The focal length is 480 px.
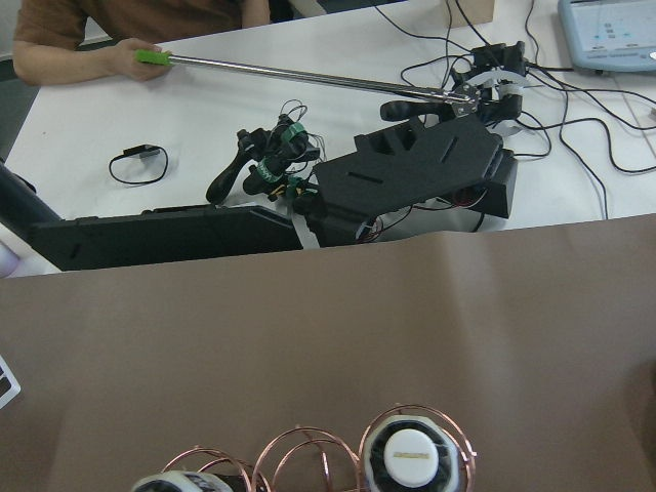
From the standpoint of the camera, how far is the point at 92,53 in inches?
41.74

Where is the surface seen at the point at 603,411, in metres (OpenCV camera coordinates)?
(0.264, 0.157, 0.457)

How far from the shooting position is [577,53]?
83.9cm

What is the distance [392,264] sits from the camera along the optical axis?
583 mm

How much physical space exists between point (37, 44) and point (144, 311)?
85.5 centimetres

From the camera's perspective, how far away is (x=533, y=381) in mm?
483

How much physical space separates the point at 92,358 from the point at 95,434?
9.5 centimetres

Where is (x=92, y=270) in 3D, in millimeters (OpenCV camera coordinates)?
(-327, 30, 662)

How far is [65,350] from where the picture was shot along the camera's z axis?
0.602m

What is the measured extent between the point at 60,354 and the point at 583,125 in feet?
2.776

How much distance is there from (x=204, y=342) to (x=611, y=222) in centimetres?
50.3

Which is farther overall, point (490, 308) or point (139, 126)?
point (139, 126)

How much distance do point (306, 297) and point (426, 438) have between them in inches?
12.32

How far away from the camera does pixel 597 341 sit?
0.493 m

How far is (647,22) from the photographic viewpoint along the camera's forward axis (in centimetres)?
84.6

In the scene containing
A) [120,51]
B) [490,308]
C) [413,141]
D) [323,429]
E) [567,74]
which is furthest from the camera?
[120,51]

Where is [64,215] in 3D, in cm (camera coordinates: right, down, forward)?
(-48.4, -6.0, 87.2)

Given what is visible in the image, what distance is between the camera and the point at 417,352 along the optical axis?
52.1 cm

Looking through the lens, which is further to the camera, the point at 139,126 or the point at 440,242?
the point at 139,126

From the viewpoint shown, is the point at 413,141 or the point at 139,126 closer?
the point at 413,141

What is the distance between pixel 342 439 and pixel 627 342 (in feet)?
1.010

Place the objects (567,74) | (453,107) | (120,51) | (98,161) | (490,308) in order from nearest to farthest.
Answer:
(490,308) < (453,107) < (567,74) < (98,161) < (120,51)

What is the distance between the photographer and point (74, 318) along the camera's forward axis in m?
0.625
